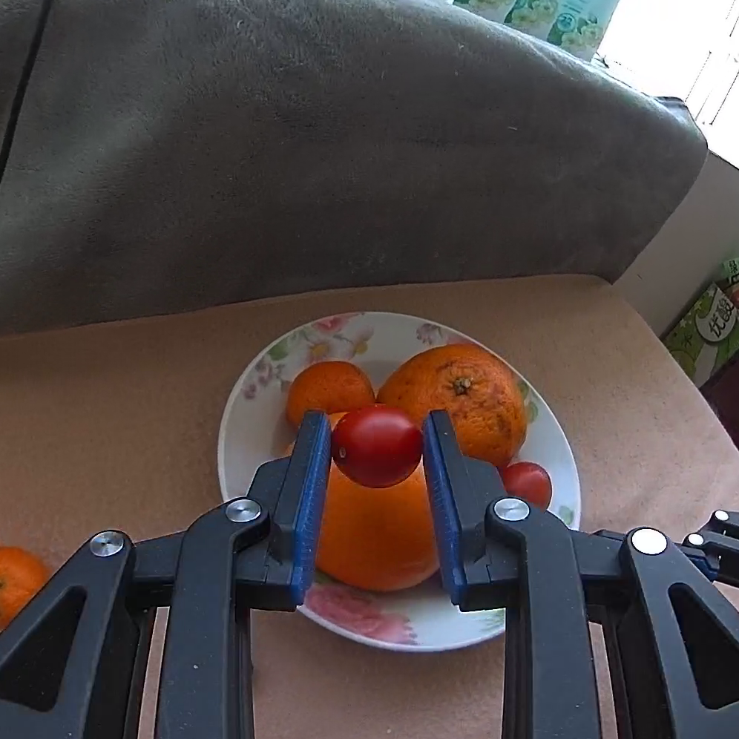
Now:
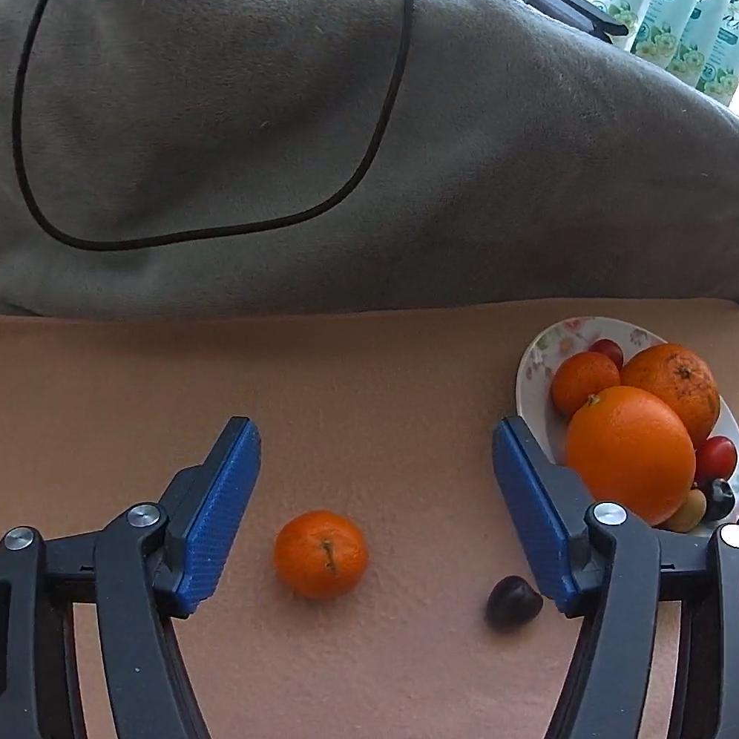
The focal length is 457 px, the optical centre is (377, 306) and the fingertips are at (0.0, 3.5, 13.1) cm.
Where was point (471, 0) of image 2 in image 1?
out of view
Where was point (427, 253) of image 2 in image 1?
[111, 259]
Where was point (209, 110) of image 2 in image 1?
out of view
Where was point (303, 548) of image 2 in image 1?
out of view
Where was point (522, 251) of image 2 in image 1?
[242, 243]
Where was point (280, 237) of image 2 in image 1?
out of view
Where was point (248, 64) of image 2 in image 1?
out of view
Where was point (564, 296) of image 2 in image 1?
[341, 287]
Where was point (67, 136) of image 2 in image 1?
out of view
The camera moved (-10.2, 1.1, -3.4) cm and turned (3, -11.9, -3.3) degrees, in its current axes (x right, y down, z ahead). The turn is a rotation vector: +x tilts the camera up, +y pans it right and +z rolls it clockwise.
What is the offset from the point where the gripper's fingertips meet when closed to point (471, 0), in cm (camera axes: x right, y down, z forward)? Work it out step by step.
Match in image 1: out of view, so can't triangulate
Estimated depth ≈ 17.2 cm
Right of the camera ≈ 4.3 cm
Down from the camera ≈ -14.0 cm
From the fingertips = (right, down, depth) − fingertips = (4.3, -14.0, 17.2) − (0.0, 3.5, 13.1) = (4.3, -17.5, 4.1) cm
Between the fingers? no
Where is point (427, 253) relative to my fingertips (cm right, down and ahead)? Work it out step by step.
Match in image 1: (111, 259)
Lens distortion: too large to triangulate
Estimated depth ≈ 23.1 cm
Right of the camera = (x − centre x) × depth ÷ focal length = (427 − 377) × 23.1 ÷ 457 = 2.5 cm
Down from the camera = (y − centre y) × depth ÷ focal length = (253 − 306) × 23.1 ÷ 457 = -2.7 cm
From the fingertips = (right, down, depth) − fingertips = (2.5, -2.7, 23.1) − (0.0, 3.5, 13.1) = (2.5, -6.2, 10.0) cm
Between the fingers? no
